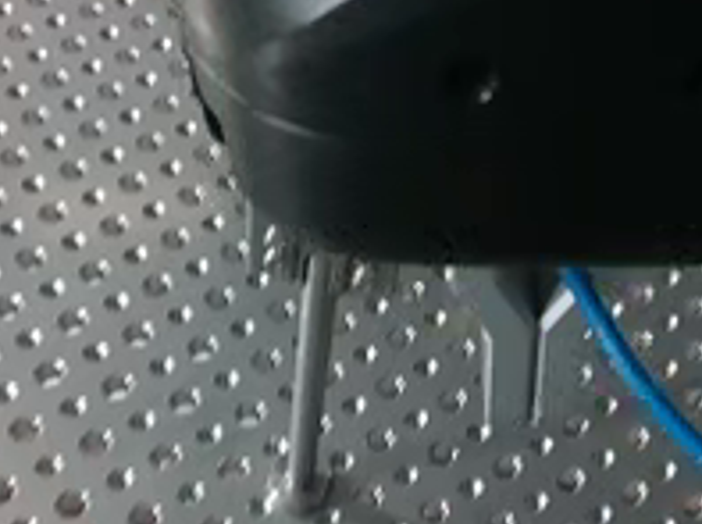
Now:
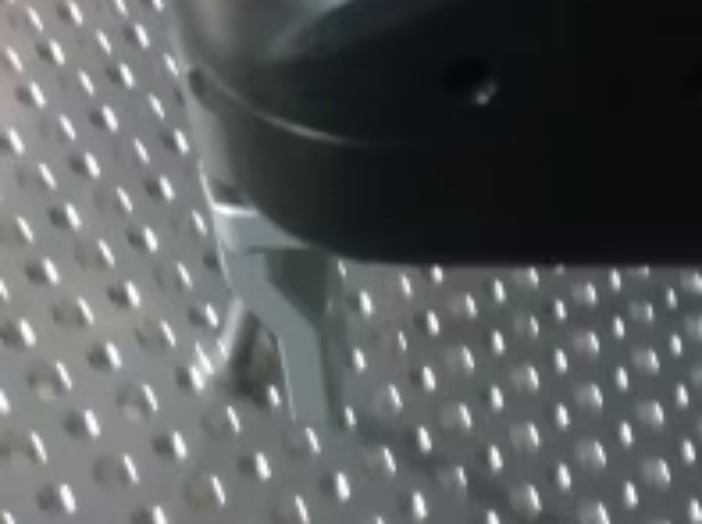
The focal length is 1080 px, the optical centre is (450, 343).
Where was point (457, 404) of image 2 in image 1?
[503, 510]
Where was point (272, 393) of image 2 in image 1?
[335, 517]
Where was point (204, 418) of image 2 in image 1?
out of view
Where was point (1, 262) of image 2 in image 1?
[109, 412]
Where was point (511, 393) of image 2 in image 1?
[557, 495]
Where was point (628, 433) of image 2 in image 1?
out of view
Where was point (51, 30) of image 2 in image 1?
[153, 184]
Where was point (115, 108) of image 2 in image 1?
[206, 253]
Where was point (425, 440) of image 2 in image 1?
out of view
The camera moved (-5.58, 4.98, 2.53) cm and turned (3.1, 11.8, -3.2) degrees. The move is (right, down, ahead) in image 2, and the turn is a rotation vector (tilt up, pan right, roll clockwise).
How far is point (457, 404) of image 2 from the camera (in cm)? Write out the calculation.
Match in image 1: (503, 510)
Lens distortion: small
With the camera's turn undone = (503, 510) rotated by (-3.1, -11.8, 3.2) degrees = (267, 569)
Disparity in x = 267 − 457 = -190 px
Pixels from centre = 267 − 450 = -183 px
Depth = (focal length × move right − pixels from centre × move ahead) / disparity = (1080 × (-5.58) − (-183) × 2.53) / (-190) = (-6026.4 − (-462.99)) / (-190) = -5563.41 / (-190) = 29.3 cm
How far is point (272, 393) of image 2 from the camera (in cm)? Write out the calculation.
Match in image 1: (335, 517)
Lens distortion: small
With the camera's turn undone = (335, 517) rotated by (-3.1, -11.8, 3.2) degrees = (87, 574)
Disparity in x = 87 − 272 = -185 px
Pixels from centre = 87 − 450 = -363 px
Depth = (focal length × move right − pixels from centre × move ahead) / disparity = (1080 × (-5.58) − (-363) × 2.53) / (-185) = (-6026.4 − (-918.39)) / (-185) = -5108.01 / (-185) = 27.6 cm
